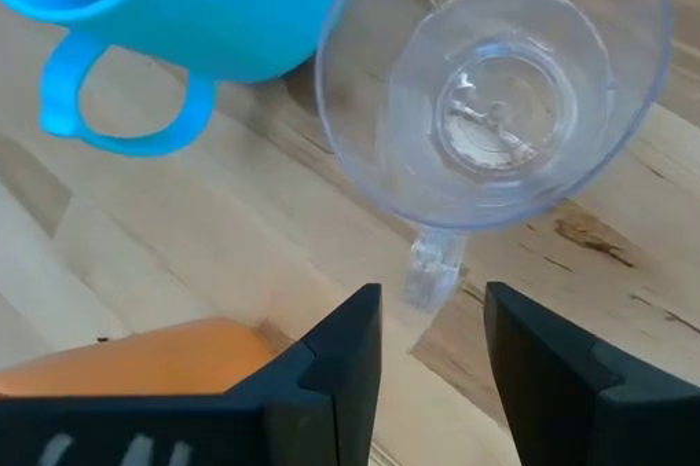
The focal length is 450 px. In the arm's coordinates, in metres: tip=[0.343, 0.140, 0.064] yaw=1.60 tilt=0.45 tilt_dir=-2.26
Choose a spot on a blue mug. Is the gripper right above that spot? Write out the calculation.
Blue mug: at (227, 25)
Spot straight below the gripper: (486, 260)
Offset right in the image ≈ -0.071 m
Offset up in the image ≈ 0.078 m
Image right, in the arm's axes = (cos(yaw), sin(yaw)) = (cos(1.60), sin(1.60)) = (-0.029, 1.000)
Image up, in the arm's axes = (-sin(yaw), cos(yaw)) = (-1.000, -0.029)
Move = offset right × image right + offset up × image up = -0.071 × (-0.029, 1.000) + 0.078 × (-1.000, -0.029) = (-0.076, -0.073) m
Goal = tip + move = (0.343, 0.140) + (-0.076, -0.073) = (0.267, 0.067) m
Length of the move = √((-0.076)² + (-0.073)²) = 0.105 m
Lined up (within 0.02 m)? 0.105 ≥ 0.02, so no
